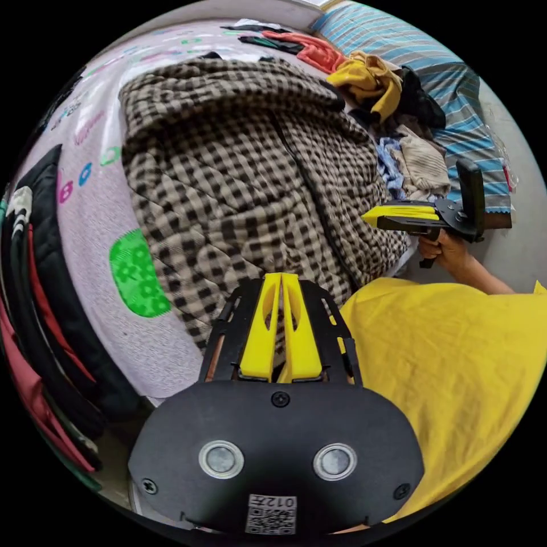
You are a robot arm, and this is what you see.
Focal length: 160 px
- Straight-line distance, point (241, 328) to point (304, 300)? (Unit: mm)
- roughly 41 mm
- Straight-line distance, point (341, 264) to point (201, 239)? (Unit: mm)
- roughly 204 mm
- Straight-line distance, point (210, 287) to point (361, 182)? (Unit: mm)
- roughly 331 mm
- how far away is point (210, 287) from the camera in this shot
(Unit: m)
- roughly 0.159 m
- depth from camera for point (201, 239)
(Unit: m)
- roughly 0.154 m
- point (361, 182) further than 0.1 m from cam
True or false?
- true
